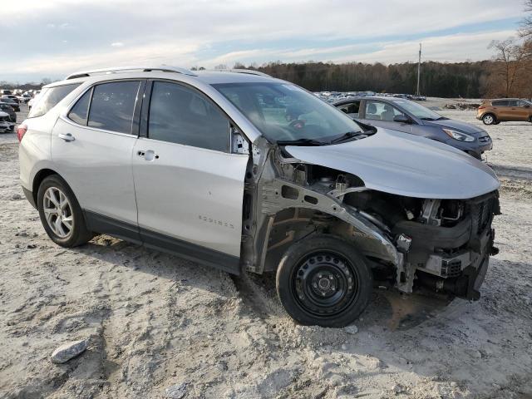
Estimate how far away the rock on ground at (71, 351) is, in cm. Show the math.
Edge pixels: (50, 361), (87, 341)
Physical span ≈ 28.6 cm
Apparent span = √((87 − 50)² + (361 − 341)²) = 42 px
Focal length ≈ 470 px
Distance = focal length × physical span ÷ apparent span = 470 × 28.6 ÷ 42 = 320.0 cm
